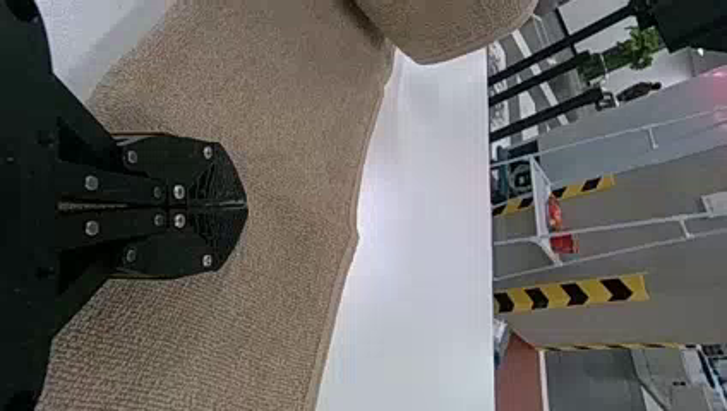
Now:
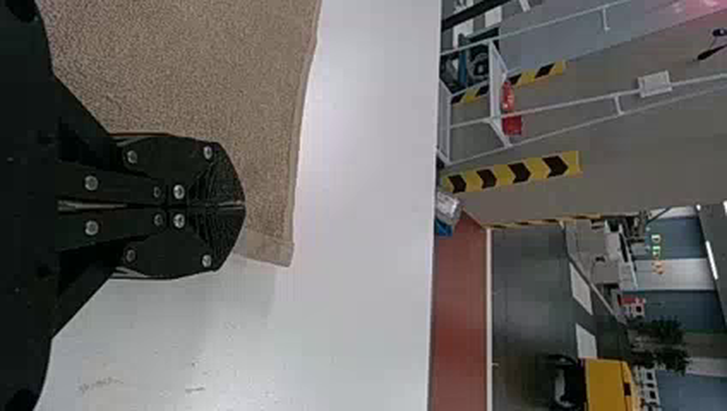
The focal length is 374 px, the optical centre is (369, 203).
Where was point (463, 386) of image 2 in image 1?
out of view
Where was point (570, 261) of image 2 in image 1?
[641, 384]
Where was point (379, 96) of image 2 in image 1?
[424, 313]
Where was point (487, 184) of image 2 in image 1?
[538, 304]
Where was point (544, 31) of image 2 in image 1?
[586, 146]
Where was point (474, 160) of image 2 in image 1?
[521, 276]
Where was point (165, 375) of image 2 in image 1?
out of view
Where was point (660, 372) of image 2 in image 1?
out of view
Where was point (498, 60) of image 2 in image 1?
[540, 174]
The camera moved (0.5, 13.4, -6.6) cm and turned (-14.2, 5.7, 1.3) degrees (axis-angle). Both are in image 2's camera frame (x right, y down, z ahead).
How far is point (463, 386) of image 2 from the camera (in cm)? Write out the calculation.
Same point in image 1: out of view, so can't triangulate
Depth ~ 230.7 cm
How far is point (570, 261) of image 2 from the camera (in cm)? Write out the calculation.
Same point in image 1: (641, 384)
Lens distortion: small
Corrected for the turn = (641, 384) rotated by (14.2, -5.7, -1.3) degrees = (572, 268)
Shift in y = 268 - 261 = 7 px, too small to triangulate
Depth ~ 600.4 cm
